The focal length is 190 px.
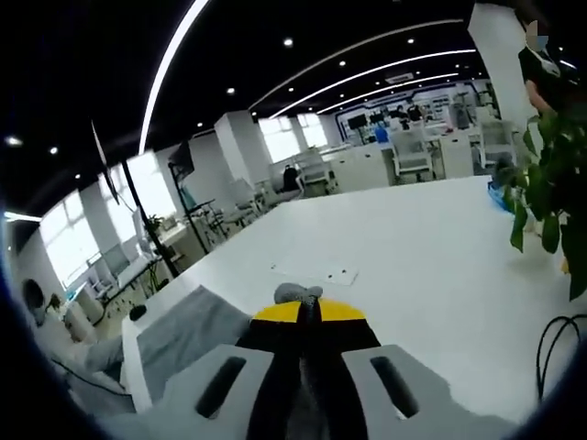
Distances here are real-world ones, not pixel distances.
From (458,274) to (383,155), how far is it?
237.9 centimetres

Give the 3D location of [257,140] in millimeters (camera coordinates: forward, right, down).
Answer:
(4619, -1179, -1862)

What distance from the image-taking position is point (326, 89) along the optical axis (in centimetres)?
463.8

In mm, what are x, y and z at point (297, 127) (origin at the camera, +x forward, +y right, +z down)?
(6118, -199, -2898)

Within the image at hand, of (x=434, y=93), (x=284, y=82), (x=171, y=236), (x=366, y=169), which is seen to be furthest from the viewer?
(x=434, y=93)

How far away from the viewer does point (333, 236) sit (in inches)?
24.34

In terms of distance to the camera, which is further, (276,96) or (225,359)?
(276,96)

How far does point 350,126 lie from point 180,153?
5.093 meters

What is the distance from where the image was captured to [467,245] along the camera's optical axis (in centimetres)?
31.8

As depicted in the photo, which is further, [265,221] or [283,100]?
[283,100]

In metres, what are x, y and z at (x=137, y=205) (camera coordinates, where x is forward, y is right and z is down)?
(0.744, -0.879, -0.041)

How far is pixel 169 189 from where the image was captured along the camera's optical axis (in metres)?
3.924

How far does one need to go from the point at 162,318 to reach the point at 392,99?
7.299 m

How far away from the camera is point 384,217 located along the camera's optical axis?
0.598m

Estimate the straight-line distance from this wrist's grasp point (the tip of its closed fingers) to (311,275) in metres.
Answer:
0.353

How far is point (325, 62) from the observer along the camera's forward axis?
10.988 feet

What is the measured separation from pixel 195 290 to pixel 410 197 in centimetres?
85.4

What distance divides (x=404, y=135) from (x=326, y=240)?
87.23 inches

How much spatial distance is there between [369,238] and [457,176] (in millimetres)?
2177

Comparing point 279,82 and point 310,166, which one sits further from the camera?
point 279,82

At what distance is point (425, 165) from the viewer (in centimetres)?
200.9

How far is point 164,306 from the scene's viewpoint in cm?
51.2

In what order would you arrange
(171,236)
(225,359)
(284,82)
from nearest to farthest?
(225,359)
(171,236)
(284,82)

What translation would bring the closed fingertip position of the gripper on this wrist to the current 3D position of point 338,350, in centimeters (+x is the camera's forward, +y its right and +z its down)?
(-6.6, 0.3, -0.2)

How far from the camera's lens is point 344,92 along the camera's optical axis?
545.7 cm

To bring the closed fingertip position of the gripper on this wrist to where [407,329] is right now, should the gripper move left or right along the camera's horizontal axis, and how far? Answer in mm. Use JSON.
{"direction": "right", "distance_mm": 150}

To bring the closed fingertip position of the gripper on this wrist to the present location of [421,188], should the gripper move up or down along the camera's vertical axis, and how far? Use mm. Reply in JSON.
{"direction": "up", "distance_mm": 160}
